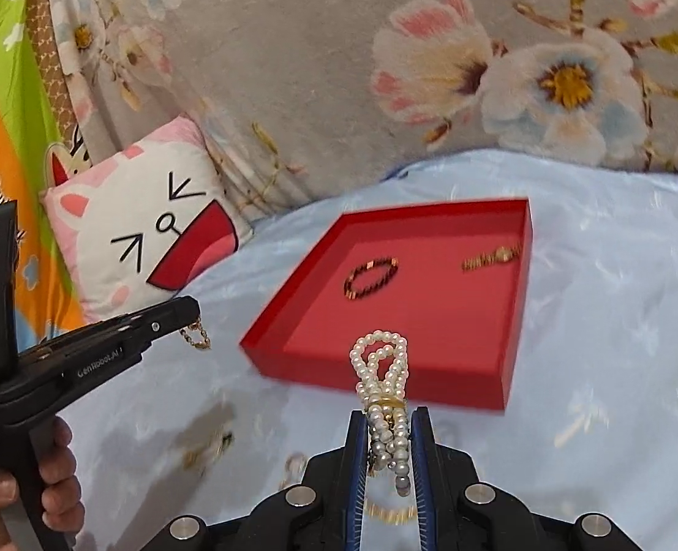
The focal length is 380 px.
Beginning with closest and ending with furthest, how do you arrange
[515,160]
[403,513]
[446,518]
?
1. [446,518]
2. [403,513]
3. [515,160]

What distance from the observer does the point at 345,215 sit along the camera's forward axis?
0.504m

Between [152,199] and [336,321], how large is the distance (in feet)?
1.426

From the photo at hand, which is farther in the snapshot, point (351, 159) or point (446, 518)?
point (351, 159)

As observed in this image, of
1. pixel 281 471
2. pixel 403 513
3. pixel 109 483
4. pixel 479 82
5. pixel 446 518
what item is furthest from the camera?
pixel 479 82

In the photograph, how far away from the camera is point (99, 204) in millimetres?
584

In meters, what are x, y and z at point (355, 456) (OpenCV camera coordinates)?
(0.003, 0.046, 0.089)

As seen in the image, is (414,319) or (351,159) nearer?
(414,319)

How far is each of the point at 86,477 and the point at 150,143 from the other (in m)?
0.593

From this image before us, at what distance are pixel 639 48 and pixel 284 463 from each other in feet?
1.853

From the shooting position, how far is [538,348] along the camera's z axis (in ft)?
0.906

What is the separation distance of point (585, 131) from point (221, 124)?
1.975 feet

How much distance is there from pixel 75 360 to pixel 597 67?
1.747 ft

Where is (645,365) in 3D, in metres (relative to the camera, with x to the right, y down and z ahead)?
(0.236, 0.062, 0.217)

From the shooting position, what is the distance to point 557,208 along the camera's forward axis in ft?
1.262

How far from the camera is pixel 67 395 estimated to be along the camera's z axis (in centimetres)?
13.1

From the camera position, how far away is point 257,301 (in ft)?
1.685

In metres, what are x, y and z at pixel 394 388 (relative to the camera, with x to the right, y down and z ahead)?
(0.020, 0.041, 0.132)

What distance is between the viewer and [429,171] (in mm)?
530

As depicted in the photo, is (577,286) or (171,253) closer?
(577,286)

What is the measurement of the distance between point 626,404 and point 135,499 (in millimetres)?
435

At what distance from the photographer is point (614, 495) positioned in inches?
6.03

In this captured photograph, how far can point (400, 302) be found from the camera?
0.388 metres
